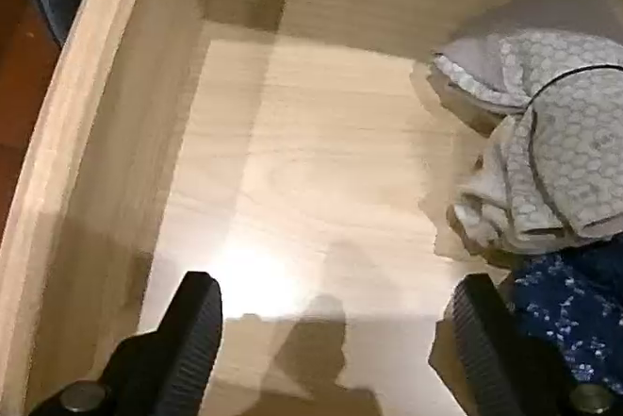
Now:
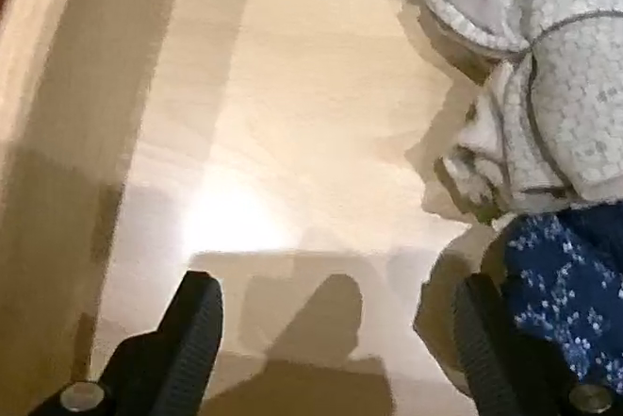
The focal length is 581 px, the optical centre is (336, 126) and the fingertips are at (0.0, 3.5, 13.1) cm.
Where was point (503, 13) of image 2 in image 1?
[505, 71]
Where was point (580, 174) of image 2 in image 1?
[576, 214]
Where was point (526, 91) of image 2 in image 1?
[528, 141]
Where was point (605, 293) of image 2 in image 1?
[606, 323]
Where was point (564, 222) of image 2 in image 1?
[566, 259]
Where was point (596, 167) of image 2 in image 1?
[591, 208]
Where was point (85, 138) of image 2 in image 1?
[123, 191]
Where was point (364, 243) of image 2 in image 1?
[381, 285]
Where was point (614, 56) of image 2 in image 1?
[607, 106]
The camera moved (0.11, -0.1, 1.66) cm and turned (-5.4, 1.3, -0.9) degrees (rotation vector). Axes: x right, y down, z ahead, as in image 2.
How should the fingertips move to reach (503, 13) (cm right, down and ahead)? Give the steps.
In image 1: (505, 71)
Lens distortion: small
With the camera's turn undone = (505, 71) rotated by (5.4, -1.3, 0.9) degrees = (494, 18)
Shift in x = 494 - 503 = -9 px, too small to triangulate
Depth ≈ 18.2 cm
Right of the camera ≈ 5.5 cm
Down from the camera ≈ -3.7 cm
Offset = (right, down, depth) - fingertips = (5.5, -3.7, 18.2) - (0.0, 3.5, 13.1) = (5.5, -7.2, 5.1) cm
If I closed now, would that point be between the fingertips? no
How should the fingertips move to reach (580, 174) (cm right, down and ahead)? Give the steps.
In image 1: (576, 214)
Lens distortion: too large to triangulate
Depth ≈ 14.4 cm
Right of the camera ≈ 6.5 cm
Down from the camera ≈ 1.3 cm
Offset = (right, down, depth) - fingertips = (6.5, 1.3, 14.4) - (0.0, 3.5, 13.1) = (6.5, -2.2, 1.3) cm
If I closed now, would that point be between the fingertips? no
